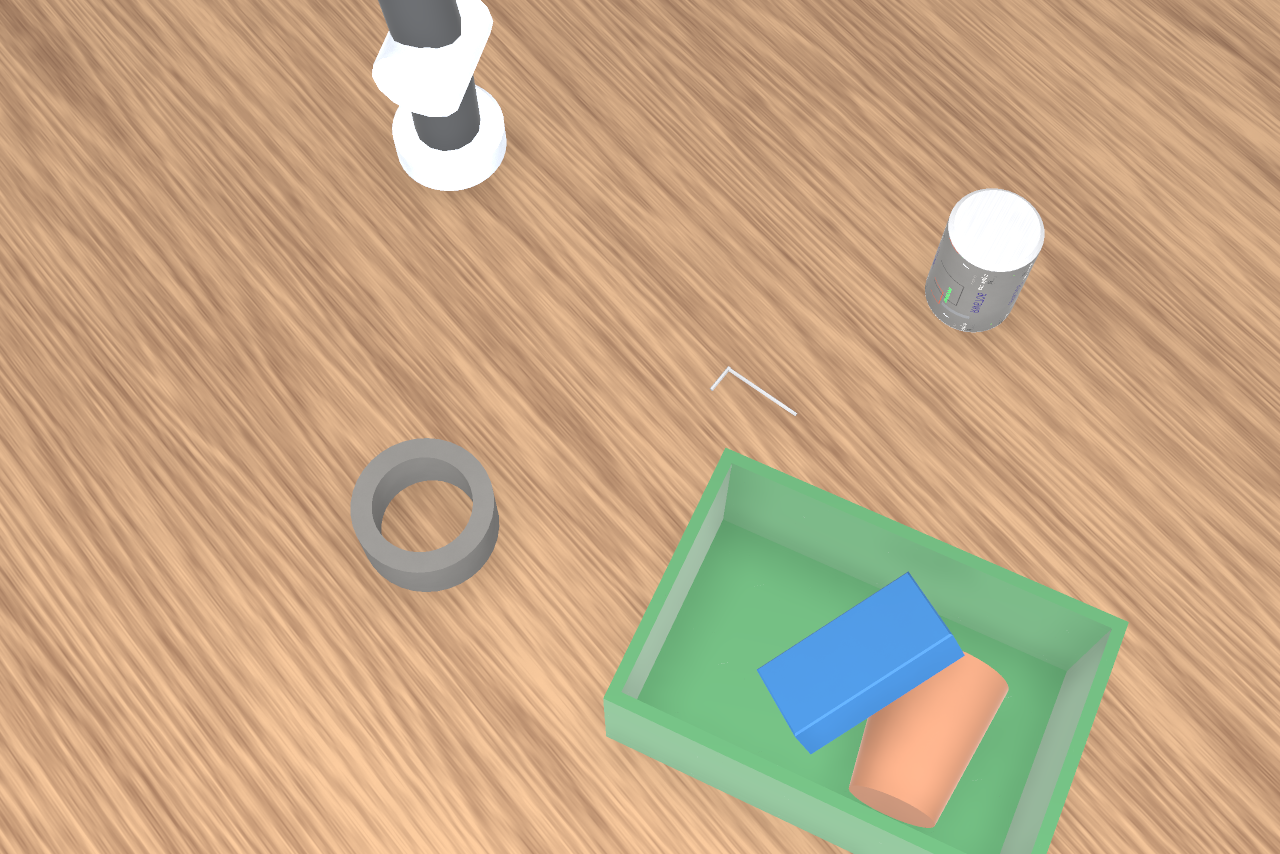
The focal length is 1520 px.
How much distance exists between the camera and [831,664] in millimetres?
1039

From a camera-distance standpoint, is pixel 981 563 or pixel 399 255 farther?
pixel 399 255

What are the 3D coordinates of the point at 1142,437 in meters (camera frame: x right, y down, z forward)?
(0.403, 0.008, 1.216)

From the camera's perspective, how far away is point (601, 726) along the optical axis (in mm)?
1123

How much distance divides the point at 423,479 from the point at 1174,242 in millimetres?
661

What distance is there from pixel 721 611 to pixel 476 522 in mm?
198

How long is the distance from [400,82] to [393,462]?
297 millimetres

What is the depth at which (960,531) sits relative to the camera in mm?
1184

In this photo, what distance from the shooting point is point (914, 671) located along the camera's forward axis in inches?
40.46

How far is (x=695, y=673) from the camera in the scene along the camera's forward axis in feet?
3.726

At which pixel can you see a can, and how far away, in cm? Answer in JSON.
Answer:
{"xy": [983, 259], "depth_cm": 115.5}

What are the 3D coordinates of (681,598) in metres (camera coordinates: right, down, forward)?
(0.031, 0.128, 1.132)

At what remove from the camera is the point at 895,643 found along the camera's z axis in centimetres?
102.7

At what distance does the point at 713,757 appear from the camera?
1016mm

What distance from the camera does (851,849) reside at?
42.41 inches

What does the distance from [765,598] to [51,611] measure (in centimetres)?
54.4

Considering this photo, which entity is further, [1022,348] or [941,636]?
[1022,348]

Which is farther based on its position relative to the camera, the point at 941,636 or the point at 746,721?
the point at 746,721
